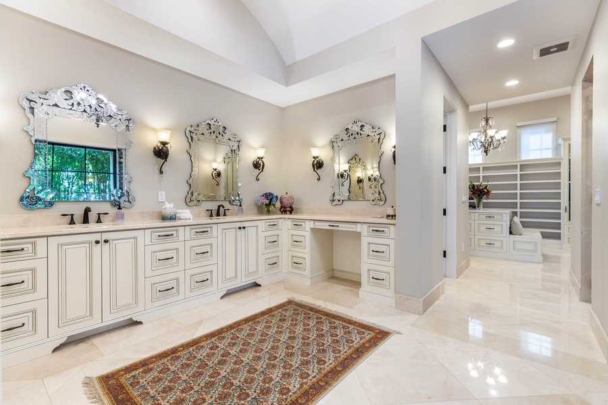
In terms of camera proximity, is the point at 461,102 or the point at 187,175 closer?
the point at 187,175

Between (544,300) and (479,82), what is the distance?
273 centimetres

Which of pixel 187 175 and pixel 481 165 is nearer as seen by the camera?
pixel 187 175

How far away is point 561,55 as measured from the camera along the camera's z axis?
326 centimetres

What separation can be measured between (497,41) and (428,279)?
246cm

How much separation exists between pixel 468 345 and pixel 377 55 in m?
2.90

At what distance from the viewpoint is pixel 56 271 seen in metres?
2.34

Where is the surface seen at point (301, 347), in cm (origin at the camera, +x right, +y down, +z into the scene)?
(-2, 114, 239)

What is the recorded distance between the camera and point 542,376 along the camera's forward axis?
202 centimetres

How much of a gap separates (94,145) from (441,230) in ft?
12.5

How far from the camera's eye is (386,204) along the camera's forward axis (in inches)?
156

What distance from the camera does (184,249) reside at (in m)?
3.13

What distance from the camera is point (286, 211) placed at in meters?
4.71

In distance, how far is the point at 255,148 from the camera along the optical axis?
462 cm

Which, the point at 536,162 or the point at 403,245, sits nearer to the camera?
the point at 403,245

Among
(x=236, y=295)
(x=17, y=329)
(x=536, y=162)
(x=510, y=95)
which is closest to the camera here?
(x=17, y=329)

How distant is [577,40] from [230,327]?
429 centimetres

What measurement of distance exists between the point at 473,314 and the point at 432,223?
951 millimetres

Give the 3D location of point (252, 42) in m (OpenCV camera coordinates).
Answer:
(-0.62, -1.92, 3.67)

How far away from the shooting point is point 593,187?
263 centimetres

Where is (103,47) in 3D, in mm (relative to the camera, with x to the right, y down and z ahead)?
(-2009, -1549, 3057)

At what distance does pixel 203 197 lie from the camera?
12.9ft

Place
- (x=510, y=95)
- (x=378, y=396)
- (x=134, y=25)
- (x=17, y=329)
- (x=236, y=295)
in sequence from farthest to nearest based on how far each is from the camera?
1. (x=510, y=95)
2. (x=236, y=295)
3. (x=134, y=25)
4. (x=17, y=329)
5. (x=378, y=396)
